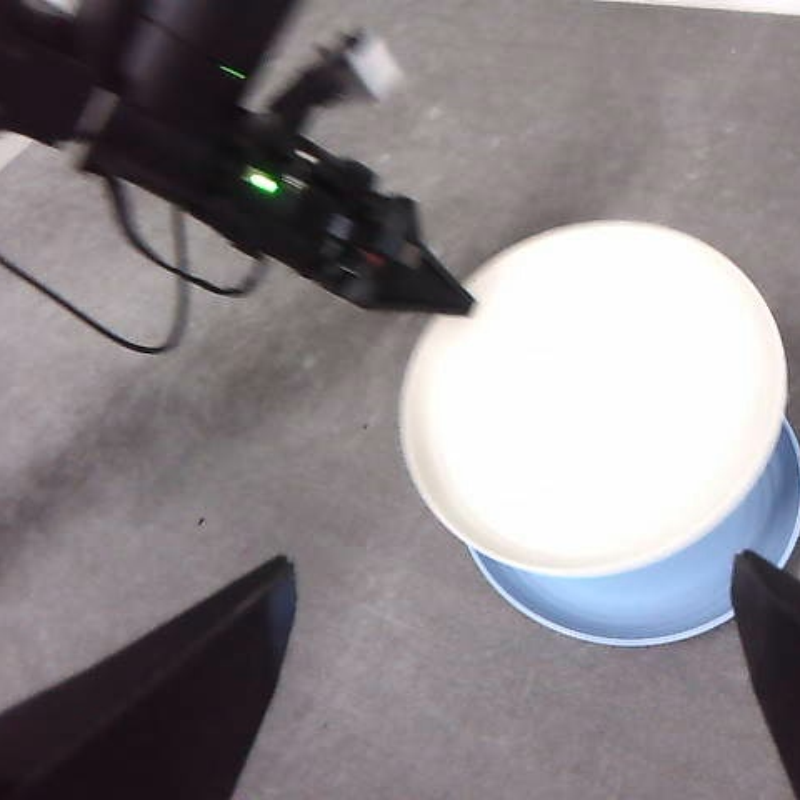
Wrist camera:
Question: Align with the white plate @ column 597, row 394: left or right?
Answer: Right.

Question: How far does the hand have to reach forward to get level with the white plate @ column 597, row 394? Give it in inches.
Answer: 10.7 in.

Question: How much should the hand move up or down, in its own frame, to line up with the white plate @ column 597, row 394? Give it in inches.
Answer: Down by 2.8 in.

